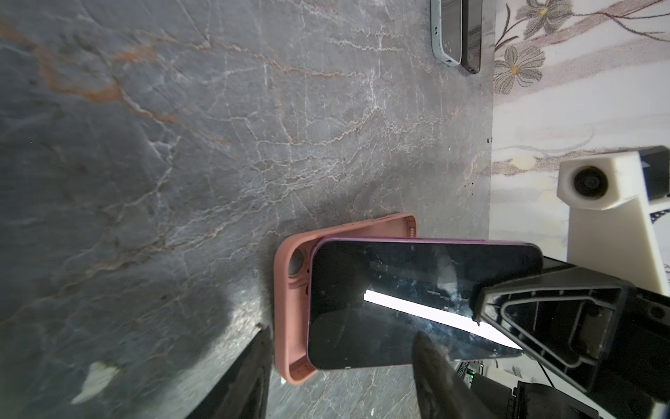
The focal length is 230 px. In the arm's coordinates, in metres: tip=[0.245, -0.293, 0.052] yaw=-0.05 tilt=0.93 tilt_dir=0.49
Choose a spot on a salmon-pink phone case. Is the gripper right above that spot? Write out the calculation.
Salmon-pink phone case: at (296, 370)
Where the gripper would land: (284, 312)
Gap right in the image: about 0.009 m
Gap up in the image: about -0.034 m
Image right, in the arm's axes = (cos(yaw), sin(yaw)) = (cos(-0.05), sin(-0.05)) = (0.999, -0.050)
Image up, in the arm's axes = (-sin(yaw), cos(yaw)) = (0.050, 0.999)
Move = gap right * image right + gap up * image up = 0.009 * (0.999, -0.050) + (-0.034) * (0.050, 0.999) = (0.007, -0.034) m
Goal = tip + move = (0.245, -0.293) + (0.007, -0.034) = (0.252, -0.327) m
Length of the move = sqrt(0.007^2 + (-0.034)^2) = 0.035 m
Lined up (within 0.02 m)? 0.035 >= 0.02, so no
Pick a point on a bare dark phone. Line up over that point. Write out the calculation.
Bare dark phone: at (471, 61)
Where the gripper would land: (284, 312)
Gap right in the image: about 0.314 m
Gap up in the image: about 0.238 m
Image right, in the arm's axes = (cos(yaw), sin(yaw)) = (cos(-0.05), sin(-0.05)) = (0.999, -0.050)
Image up, in the arm's axes = (-sin(yaw), cos(yaw)) = (0.050, 0.999)
Move = gap right * image right + gap up * image up = 0.314 * (0.999, -0.050) + 0.238 * (0.050, 0.999) = (0.326, 0.222) m
Goal = tip + move = (0.245, -0.293) + (0.326, 0.222) = (0.571, -0.071) m
Length of the move = sqrt(0.326^2 + 0.222^2) = 0.394 m
Lined up before the move (within 0.02 m)? 0.394 >= 0.02, so no
